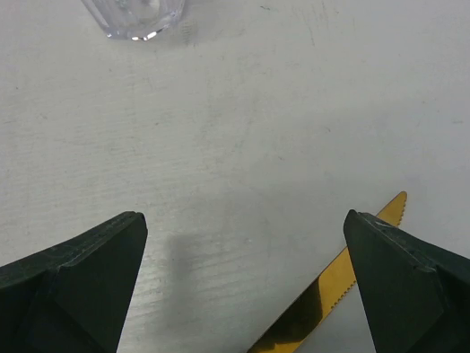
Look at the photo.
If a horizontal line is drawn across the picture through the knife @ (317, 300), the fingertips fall above it.
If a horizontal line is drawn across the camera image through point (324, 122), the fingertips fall below it.
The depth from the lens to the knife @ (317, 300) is 7 in.
